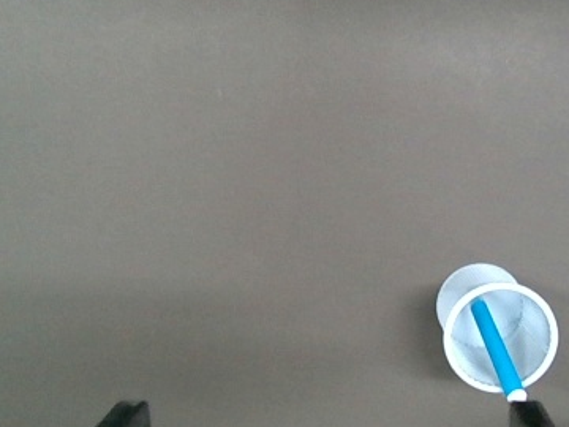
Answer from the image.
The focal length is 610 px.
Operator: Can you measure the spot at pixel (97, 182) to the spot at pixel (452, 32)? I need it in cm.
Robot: Approx. 35.5 cm.
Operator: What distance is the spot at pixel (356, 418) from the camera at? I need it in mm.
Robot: Approx. 593 mm.
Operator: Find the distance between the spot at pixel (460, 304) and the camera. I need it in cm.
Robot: Approx. 47.6 cm.
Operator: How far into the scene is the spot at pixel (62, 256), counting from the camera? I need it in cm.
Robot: Approx. 60.8 cm.
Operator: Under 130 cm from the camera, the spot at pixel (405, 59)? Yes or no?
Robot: Yes.
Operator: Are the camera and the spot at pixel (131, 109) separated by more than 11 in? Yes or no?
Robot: Yes.
